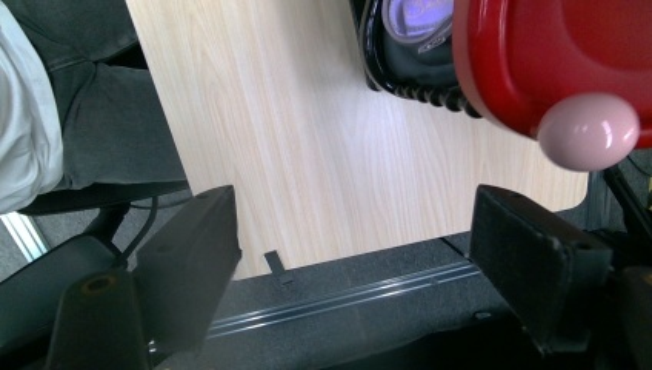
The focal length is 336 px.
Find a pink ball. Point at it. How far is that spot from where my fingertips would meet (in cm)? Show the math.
Where the fingertips would meet: at (352, 204), depth ≈ 11.2 cm
Pink ball: at (587, 132), depth ≈ 12.6 cm
Ahead = object depth - fingertip depth = 12.6 - 11.2 = 1.4 cm
Right of the fingertips ≈ 9.1 cm
Down from the fingertips ≈ -2.7 cm
Total distance = sqrt(ahead^2 + right^2 + down^2) = sqrt(1.4^2 + 9.1^2 + (-2.7)^2) = 9.6 cm
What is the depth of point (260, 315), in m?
1.33
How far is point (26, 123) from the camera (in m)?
0.44
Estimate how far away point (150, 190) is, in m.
0.59
